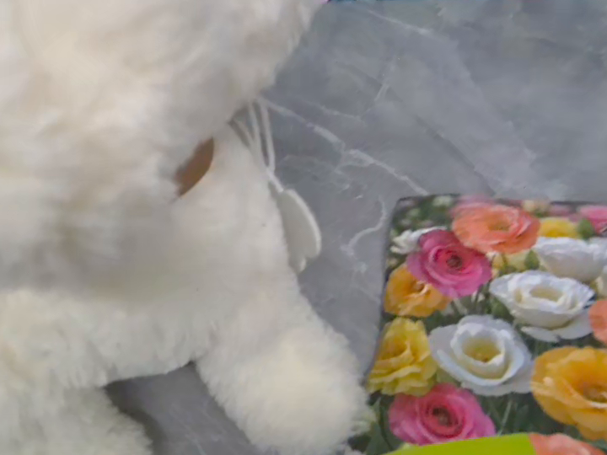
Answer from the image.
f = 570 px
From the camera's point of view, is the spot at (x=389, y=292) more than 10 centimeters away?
yes
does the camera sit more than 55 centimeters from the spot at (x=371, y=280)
no
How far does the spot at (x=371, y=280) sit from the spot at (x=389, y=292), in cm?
approximately 1.0 centimeters
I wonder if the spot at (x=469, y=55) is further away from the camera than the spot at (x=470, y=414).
yes
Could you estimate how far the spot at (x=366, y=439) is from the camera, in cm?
approximately 20.7 centimeters
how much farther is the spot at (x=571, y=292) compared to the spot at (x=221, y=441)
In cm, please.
approximately 4.6 centimeters
